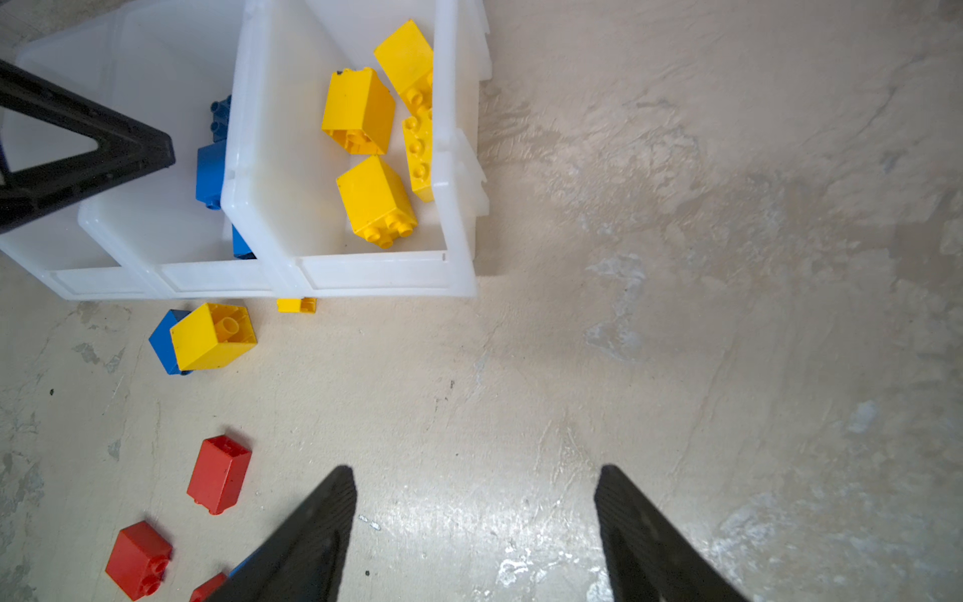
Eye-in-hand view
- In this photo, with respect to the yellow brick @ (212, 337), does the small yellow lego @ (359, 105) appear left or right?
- right
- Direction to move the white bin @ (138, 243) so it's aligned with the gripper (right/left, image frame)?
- right
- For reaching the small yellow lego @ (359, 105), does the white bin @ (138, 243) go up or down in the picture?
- up
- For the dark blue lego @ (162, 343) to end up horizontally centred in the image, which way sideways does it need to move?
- right
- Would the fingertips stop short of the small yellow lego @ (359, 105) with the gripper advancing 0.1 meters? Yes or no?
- yes
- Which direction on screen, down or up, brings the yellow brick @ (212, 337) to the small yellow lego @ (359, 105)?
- up
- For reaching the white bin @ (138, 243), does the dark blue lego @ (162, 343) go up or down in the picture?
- up
